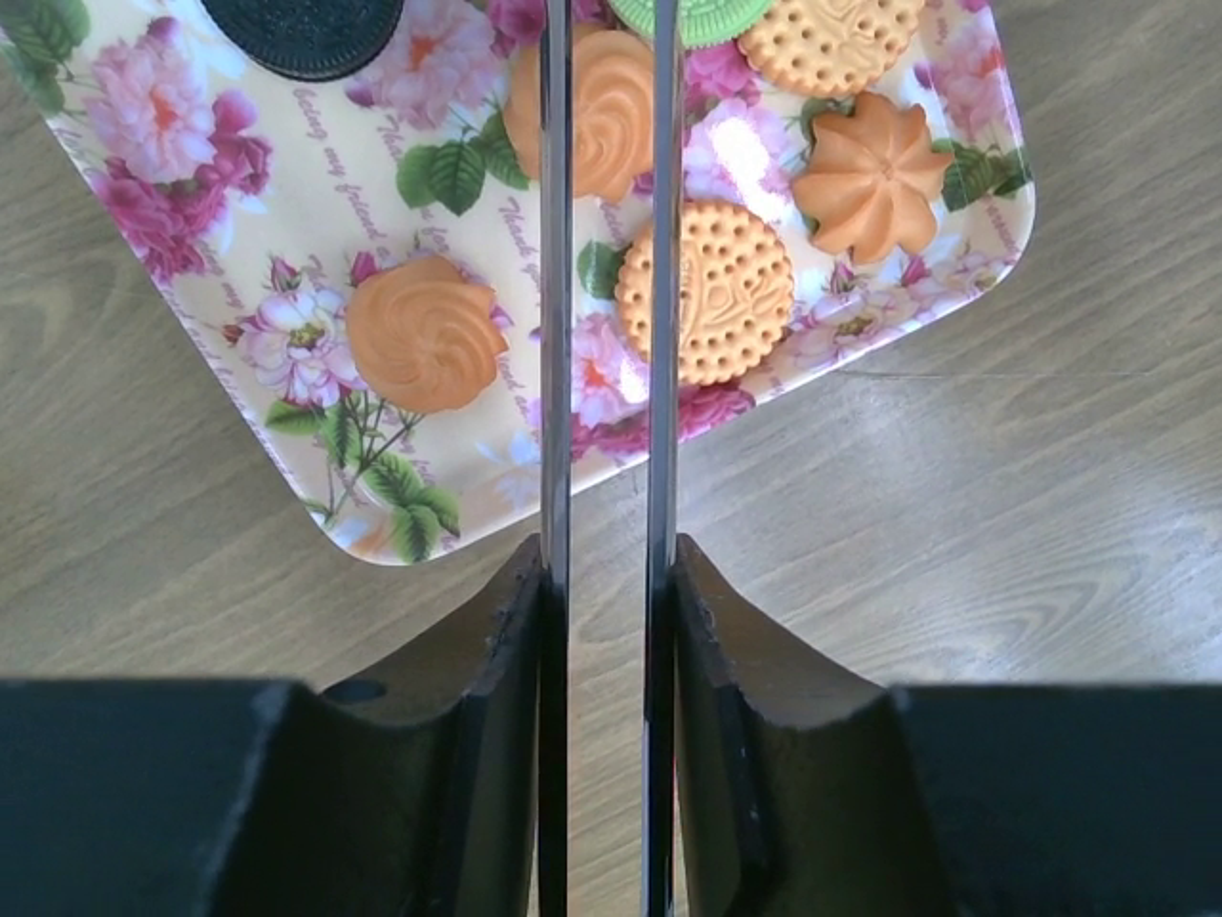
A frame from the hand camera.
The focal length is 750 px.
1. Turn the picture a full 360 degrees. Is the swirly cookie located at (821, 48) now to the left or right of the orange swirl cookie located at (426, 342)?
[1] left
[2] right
[2] right
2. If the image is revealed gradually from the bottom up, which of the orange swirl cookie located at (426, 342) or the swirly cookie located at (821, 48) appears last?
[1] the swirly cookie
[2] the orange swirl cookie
[1] the swirly cookie
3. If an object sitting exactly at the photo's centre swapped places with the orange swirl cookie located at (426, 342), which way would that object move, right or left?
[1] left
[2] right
[1] left
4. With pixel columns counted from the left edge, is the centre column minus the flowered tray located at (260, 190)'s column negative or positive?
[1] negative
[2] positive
[2] positive
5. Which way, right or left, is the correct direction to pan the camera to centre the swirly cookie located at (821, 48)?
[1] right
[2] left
[1] right
